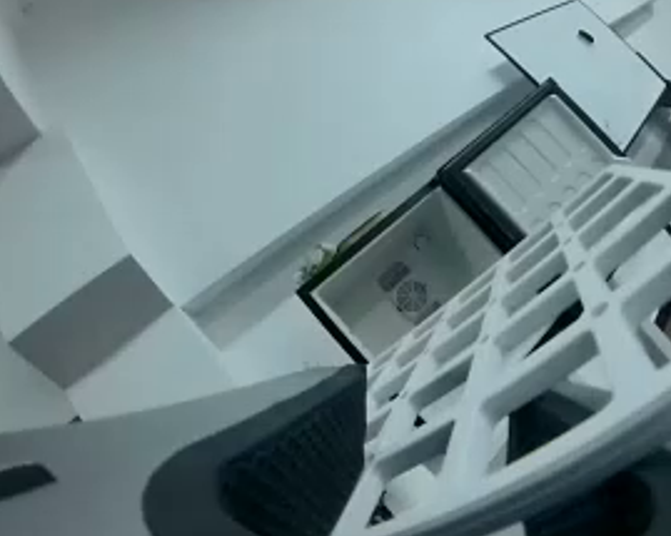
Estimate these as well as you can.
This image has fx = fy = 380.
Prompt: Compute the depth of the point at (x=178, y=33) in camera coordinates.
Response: 141 cm.

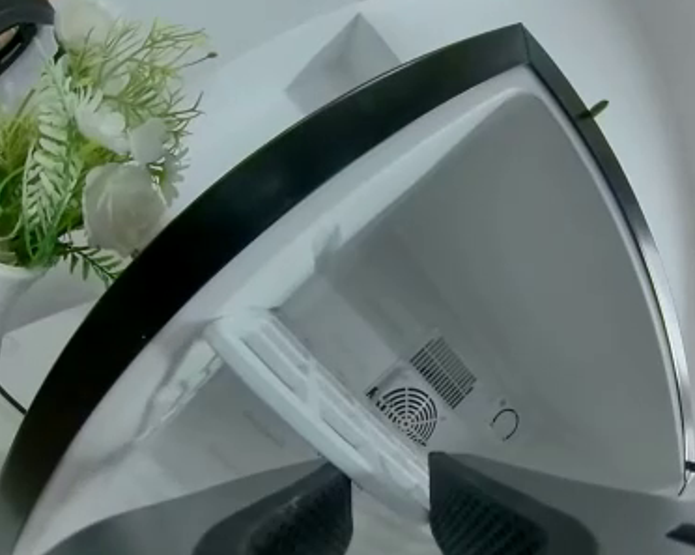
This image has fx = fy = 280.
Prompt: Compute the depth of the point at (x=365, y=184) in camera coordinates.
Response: 8 cm.

